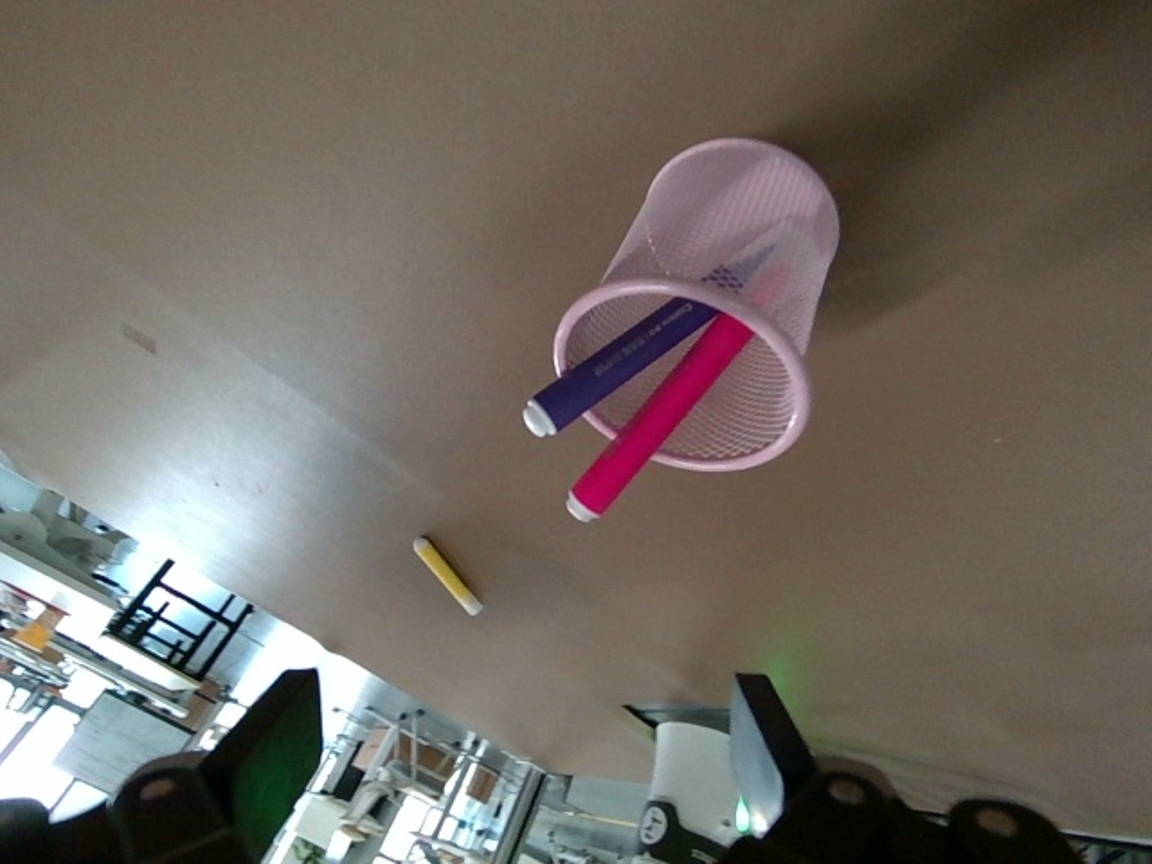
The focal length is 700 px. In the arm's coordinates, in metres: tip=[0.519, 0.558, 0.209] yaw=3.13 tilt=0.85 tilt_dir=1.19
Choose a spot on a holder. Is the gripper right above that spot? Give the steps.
Holder: at (758, 218)
Going straight down, the gripper lands at: (695, 315)
Error right in the picture ≈ 0.011 m
Error up in the picture ≈ 0.019 m
Picture right, in the arm's axes = (cos(yaw), sin(yaw)) = (cos(3.13), sin(3.13)) = (-1.000, 0.012)
Picture up, in the arm's axes = (-sin(yaw), cos(yaw)) = (-0.012, -1.000)
Move = error right × picture right + error up × picture up = 0.011 × (-1.000, 0.012) + 0.019 × (-0.012, -1.000) = (-0.011, -0.019) m
Target = tip + move = (0.519, 0.558) + (-0.011, -0.019) = (0.508, 0.539) m
Distance to move = √((-0.011)² + (-0.019)²) = 0.022 m
Lined up (within 0.02 m)? 0.022 ≥ 0.02, so no
